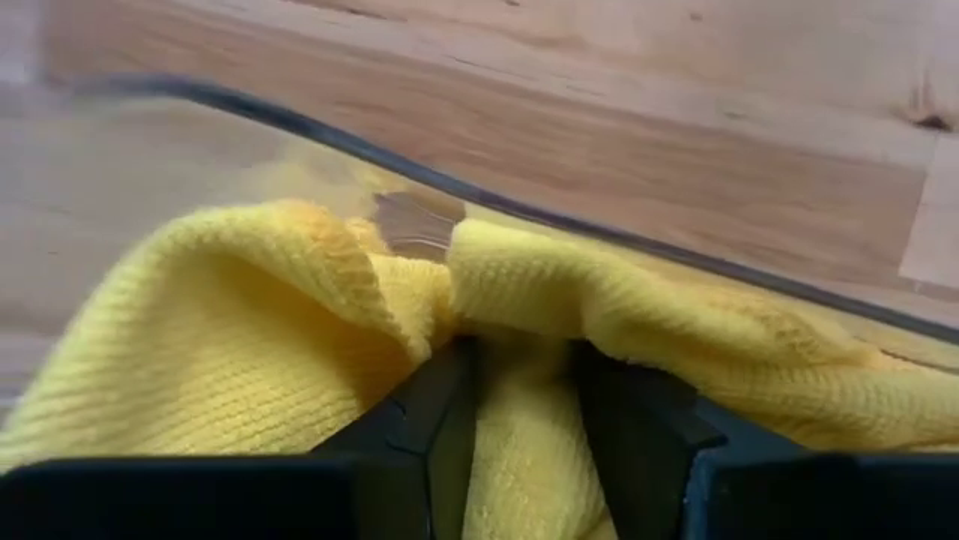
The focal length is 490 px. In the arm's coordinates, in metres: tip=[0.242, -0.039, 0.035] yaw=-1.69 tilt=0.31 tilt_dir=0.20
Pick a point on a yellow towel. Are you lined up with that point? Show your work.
Yellow towel: pixel (516, 324)
Where the gripper would land: (534, 346)
Error right in the image ≈ -0.005 m
Error up in the image ≈ 0.005 m
Image right, in the arm's axes = (cos(yaw), sin(yaw)) = (cos(-1.69), sin(-1.69)) = (-0.119, -0.993)
Image up, in the arm's axes = (-sin(yaw), cos(yaw)) = (0.993, -0.119)
Move = error right × image right + error up × image up = -0.005 × (-0.119, -0.993) + 0.005 × (0.993, -0.119) = (0.006, 0.004) m
Target = tip + move = (0.242, -0.039) + (0.006, 0.004) = (0.248, -0.035) m
Length of the move = √(0.006² + 0.004²) = 0.007 m
Lined up (within 0.02 m)? 0.007 < 0.02, so yes
